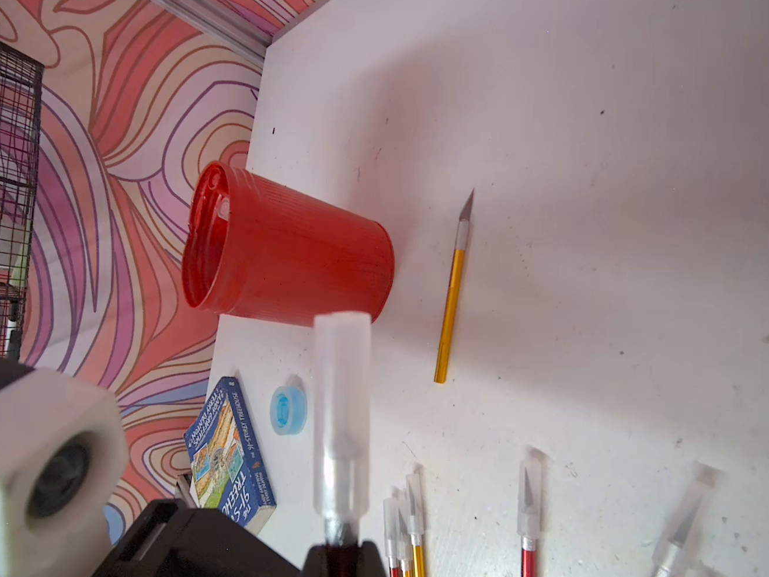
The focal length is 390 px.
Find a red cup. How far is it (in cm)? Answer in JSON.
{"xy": [282, 258], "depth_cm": 28.2}
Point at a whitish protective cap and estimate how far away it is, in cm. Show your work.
Pixel: (340, 329)
Edges: (341, 522), (342, 312)
Apparent size = sqrt((342 - 341)^2 + (522 - 312)^2) = 210 px
Physical size: about 4.9 cm
Depth = focal length * physical size / apparent size = 390 * 4.9 / 210 = 9.1 cm
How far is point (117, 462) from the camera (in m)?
0.105
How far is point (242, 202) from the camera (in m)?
0.262
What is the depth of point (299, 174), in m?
0.503
